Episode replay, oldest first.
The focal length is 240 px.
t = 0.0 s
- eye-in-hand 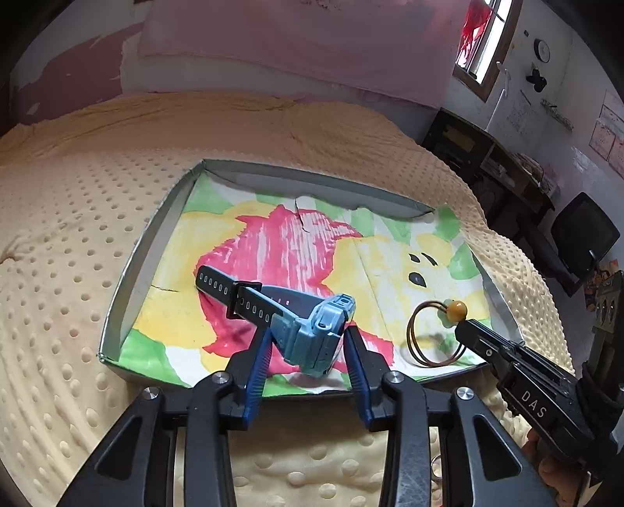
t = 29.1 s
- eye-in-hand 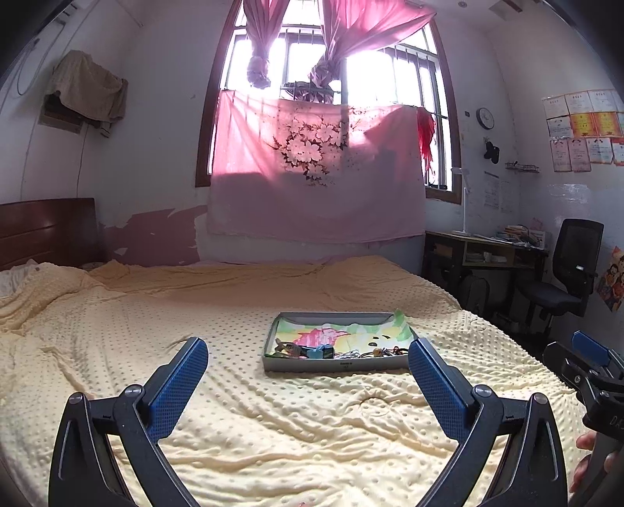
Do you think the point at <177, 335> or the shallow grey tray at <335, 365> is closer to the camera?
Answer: the shallow grey tray at <335, 365>
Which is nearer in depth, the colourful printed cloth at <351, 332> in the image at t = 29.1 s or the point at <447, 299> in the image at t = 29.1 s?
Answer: the colourful printed cloth at <351, 332> in the image at t = 29.1 s
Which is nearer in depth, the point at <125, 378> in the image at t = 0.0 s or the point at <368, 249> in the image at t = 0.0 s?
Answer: the point at <125, 378> in the image at t = 0.0 s
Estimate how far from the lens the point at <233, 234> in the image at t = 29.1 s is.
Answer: around 1.323 m
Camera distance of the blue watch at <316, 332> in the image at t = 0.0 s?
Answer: around 0.105 m
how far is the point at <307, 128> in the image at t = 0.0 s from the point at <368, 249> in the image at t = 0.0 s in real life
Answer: around 0.549 m
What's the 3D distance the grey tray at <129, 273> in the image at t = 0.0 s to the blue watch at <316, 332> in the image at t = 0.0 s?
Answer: around 0.119 m
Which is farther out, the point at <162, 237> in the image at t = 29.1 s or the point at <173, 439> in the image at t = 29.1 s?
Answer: the point at <162, 237> in the image at t = 29.1 s
